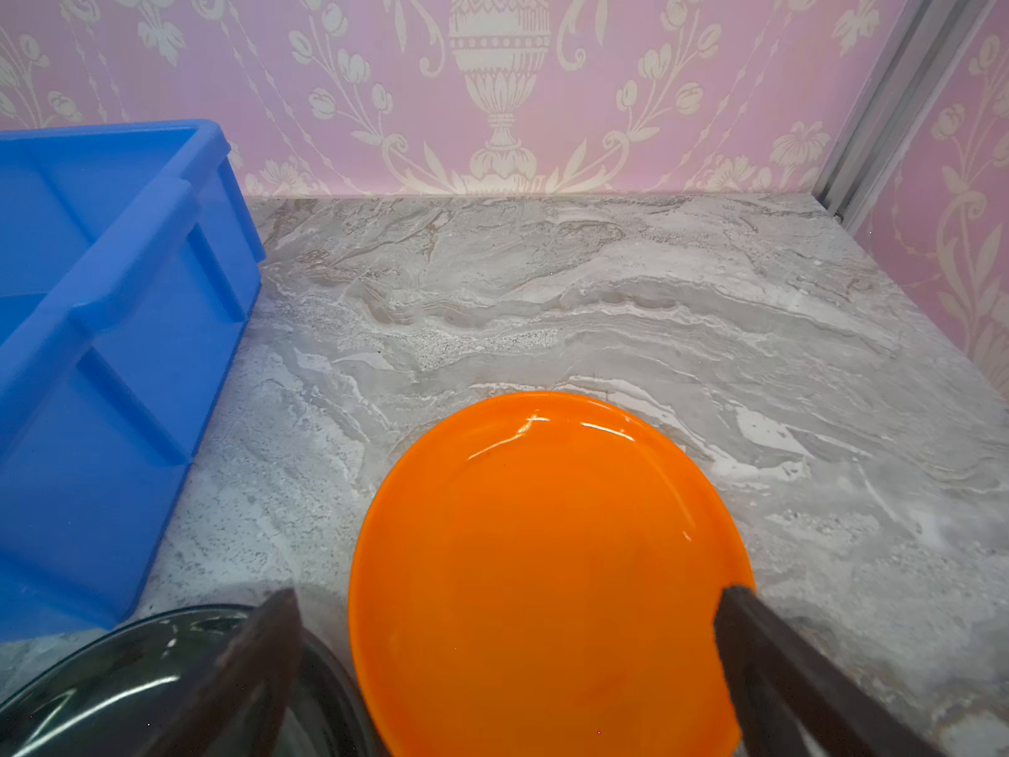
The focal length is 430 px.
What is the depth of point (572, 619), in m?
0.165
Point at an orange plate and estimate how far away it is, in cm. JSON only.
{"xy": [551, 553], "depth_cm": 18.1}
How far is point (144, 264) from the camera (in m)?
0.161
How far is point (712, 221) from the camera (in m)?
0.358
